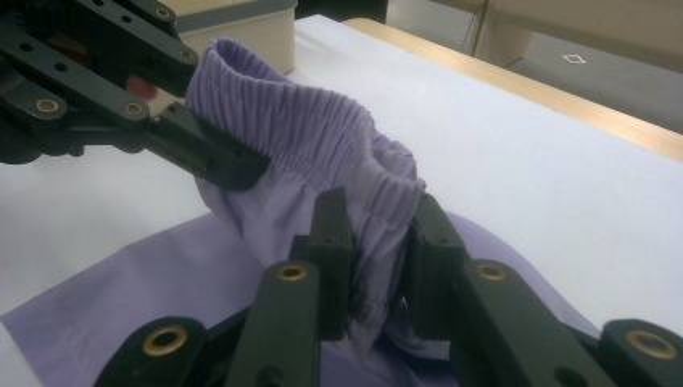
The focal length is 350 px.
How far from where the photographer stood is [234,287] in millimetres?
211

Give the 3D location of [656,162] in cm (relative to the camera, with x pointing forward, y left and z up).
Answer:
(31.0, -28.1, 2.8)

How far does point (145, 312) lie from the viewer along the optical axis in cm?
20.3

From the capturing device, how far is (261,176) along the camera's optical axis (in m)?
0.125

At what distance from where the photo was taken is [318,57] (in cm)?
46.1

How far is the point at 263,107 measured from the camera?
10.6 cm

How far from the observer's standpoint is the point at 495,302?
0.197 ft

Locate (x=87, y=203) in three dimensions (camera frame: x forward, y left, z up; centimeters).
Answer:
(26.6, 19.4, -0.8)

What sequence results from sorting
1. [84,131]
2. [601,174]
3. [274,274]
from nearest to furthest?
[274,274]
[84,131]
[601,174]

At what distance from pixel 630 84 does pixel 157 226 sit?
237.9cm

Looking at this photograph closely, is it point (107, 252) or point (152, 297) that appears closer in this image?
point (152, 297)

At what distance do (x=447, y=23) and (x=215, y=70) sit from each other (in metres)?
2.740

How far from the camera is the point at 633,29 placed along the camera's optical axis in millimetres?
1237

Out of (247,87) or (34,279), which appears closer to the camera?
(247,87)

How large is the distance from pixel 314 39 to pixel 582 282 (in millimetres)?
444

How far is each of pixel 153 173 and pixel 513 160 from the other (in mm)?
310

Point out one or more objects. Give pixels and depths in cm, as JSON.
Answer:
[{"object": "waistband", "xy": [308, 136], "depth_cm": 11.6}]

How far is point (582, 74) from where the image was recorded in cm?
191.9
